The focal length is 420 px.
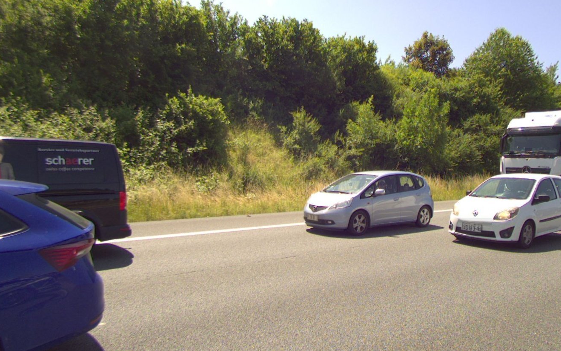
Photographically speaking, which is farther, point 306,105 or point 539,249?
point 306,105

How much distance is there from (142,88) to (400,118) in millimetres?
17254

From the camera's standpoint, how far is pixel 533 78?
3955 cm

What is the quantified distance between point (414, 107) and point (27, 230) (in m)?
26.5

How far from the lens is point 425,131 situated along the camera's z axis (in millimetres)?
26953

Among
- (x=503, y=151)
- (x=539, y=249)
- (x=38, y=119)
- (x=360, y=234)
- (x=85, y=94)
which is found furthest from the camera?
(x=85, y=94)

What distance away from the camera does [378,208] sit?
10126 mm

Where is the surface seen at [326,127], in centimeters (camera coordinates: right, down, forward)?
(325, -322, 2947)

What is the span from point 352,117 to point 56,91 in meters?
17.1

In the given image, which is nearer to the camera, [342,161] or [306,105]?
[342,161]

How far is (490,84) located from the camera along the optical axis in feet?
117

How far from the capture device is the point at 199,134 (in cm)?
2112

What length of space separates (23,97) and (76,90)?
276 cm

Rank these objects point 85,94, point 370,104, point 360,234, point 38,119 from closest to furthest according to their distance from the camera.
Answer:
point 360,234 → point 38,119 → point 85,94 → point 370,104

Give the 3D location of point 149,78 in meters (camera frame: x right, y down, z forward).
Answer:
(-6.78, -4.86, 22.73)

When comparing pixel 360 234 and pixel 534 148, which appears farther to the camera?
pixel 534 148

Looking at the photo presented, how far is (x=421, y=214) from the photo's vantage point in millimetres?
10997

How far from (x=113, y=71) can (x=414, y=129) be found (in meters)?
17.8

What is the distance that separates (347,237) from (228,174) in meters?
10.8

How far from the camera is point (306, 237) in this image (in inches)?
373

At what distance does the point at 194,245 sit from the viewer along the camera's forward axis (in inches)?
332

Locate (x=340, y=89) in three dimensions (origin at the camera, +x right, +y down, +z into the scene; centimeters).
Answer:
(480, -652, 3316)

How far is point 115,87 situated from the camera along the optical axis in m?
21.5
